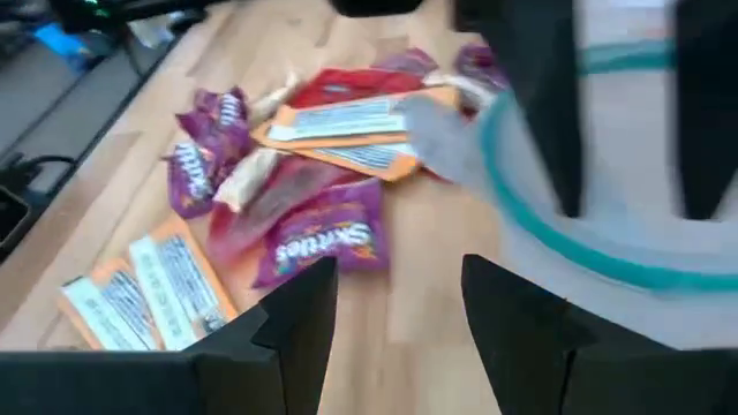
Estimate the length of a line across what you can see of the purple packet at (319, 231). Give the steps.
Actual size ≈ 7.9 cm
Edges: (265, 239), (381, 223)
Size in pixels = √((381 − 265)² + (239 − 223)²) = 117 px
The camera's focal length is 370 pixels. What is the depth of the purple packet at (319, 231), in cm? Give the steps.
Depth = focal length × actual size / size in pixels = 370 × 7.9 / 117 = 25.0 cm
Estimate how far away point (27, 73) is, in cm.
269.2
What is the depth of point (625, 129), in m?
0.234
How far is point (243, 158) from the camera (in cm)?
29.8
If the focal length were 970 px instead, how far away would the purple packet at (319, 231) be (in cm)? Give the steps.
Depth = focal length × actual size / size in pixels = 970 × 7.9 / 117 = 65.5 cm
